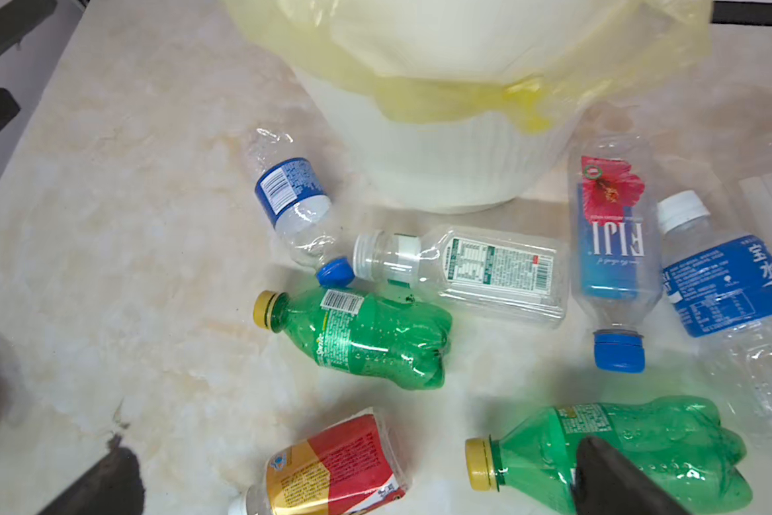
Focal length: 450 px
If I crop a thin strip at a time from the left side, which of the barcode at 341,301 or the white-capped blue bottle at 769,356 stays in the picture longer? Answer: the white-capped blue bottle
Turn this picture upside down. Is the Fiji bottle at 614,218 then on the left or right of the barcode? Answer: left
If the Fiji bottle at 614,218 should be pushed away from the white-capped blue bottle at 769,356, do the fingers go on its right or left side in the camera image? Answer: right
